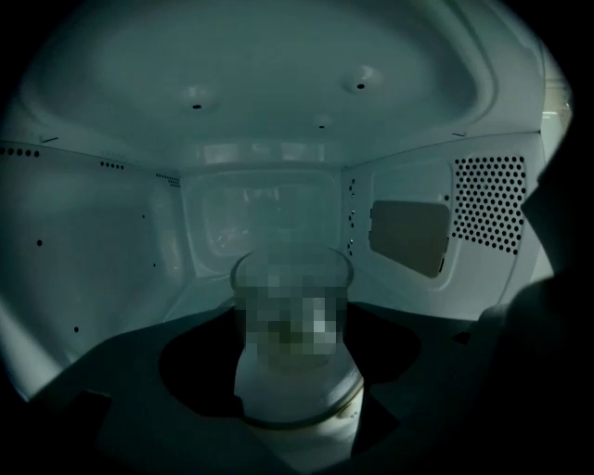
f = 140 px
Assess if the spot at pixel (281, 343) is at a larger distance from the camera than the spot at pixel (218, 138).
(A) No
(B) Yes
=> A
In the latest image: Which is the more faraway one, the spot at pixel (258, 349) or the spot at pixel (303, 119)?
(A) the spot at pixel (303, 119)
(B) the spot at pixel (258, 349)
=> A
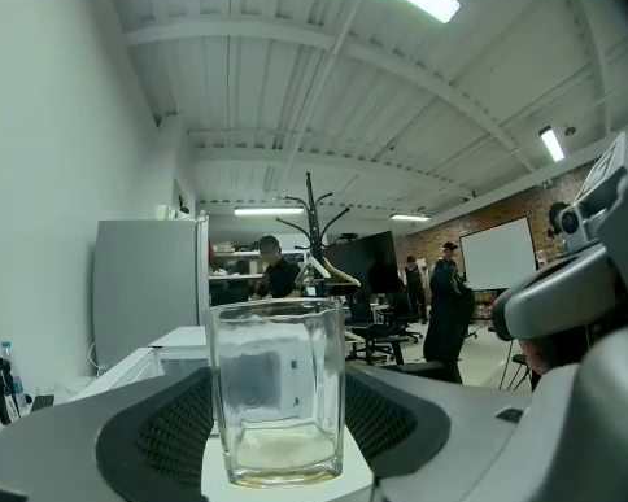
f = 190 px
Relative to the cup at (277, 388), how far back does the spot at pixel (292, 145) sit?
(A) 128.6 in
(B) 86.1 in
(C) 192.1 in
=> B
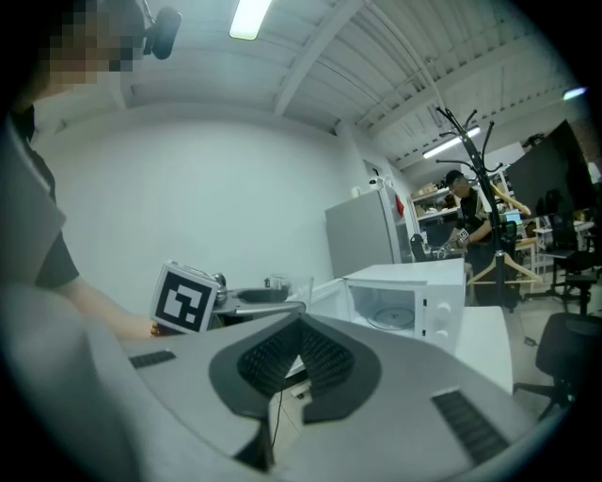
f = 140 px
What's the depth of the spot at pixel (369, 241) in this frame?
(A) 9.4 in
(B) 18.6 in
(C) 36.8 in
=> C
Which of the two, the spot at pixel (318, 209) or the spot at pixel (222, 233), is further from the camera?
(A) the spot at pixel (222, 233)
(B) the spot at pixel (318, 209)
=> B
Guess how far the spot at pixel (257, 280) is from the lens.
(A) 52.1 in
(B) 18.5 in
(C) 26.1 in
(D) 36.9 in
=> D
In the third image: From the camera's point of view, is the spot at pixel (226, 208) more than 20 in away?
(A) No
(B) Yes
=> B
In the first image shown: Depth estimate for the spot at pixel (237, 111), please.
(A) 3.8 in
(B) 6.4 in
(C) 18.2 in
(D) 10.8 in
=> A
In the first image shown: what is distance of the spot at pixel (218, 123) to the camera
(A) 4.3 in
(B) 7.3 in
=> A
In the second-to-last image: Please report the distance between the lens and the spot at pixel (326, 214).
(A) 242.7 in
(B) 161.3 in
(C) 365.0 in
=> B
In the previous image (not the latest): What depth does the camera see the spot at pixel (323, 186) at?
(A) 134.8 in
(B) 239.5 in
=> A
